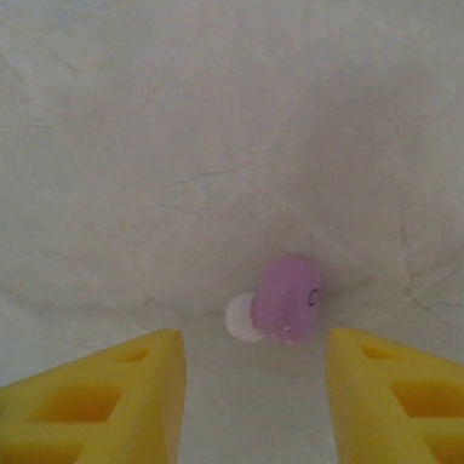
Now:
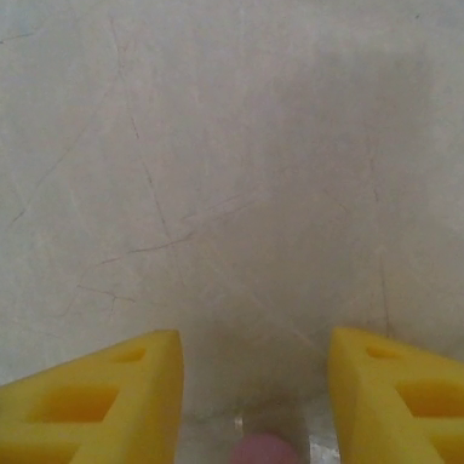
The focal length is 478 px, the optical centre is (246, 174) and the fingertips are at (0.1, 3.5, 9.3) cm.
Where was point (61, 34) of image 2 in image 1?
[153, 0]
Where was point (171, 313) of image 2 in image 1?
[231, 225]
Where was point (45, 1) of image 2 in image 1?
out of view
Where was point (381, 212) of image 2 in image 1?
[397, 148]
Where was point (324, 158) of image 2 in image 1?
[355, 104]
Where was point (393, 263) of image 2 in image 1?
[407, 188]
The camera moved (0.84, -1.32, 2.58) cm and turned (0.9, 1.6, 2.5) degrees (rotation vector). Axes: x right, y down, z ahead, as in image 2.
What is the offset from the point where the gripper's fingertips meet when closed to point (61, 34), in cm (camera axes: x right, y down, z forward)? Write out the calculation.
In image 1: (153, 0)
Lens distortion: small
With the camera's turn undone = (153, 0) rotated by (-0.9, -1.6, -2.5) degrees = (132, 12)
Shift in x = 132 - 61 = 71 px
Pixels from centre = 132 - 246 = -114 px
Depth = (focal length * move right - pixels from centre * move ahead) / shift = (478 * 0.84 - (-114) * 2.58) / 71 = (401.52 - (-294.12)) / 71 = 695.64 / 71 = 9.8 cm
Right of the camera = (x - centre x) * depth / focal length = (61 - 246) * 9.8 / 478 = -3.8 cm
Down from the camera = (y - centre y) * depth / focal length = (34 - 174) * 9.8 / 478 = -2.9 cm
Offset = (right, down, depth) - fingertips = (-3.8, -2.9, 9.8) - (0.1, 3.5, 9.3) = (-3.9, -6.4, 0.5) cm
Between the fingers? no
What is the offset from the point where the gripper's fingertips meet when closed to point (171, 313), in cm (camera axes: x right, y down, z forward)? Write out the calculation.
In image 1: (231, 225)
Lens distortion: small
With the camera's turn undone = (231, 225) rotated by (-0.9, -1.6, -2.5) degrees = (220, 234)
Shift in y = 234 - 313 = -79 px
Pixels from centre = 234 - 174 = 60 px
Depth = (focal length * move down - pixels from centre * move ahead) / shift = (478 * (-1.32) - 60 * 2.58) / (-79) = (-630.96 - 154.8) / (-79) = -785.76 / (-79) = 9.9 cm
Right of the camera = (x - centre x) * depth / focal length = (171 - 246) * 9.9 / 478 = -1.6 cm
Down from the camera = (y - centre y) * depth / focal length = (313 - 174) * 9.9 / 478 = 2.9 cm
Offset = (right, down, depth) - fingertips = (-1.6, 2.9, 9.9) - (0.1, 3.5, 9.3) = (-1.7, -0.6, 0.6) cm
Between the fingers? maybe
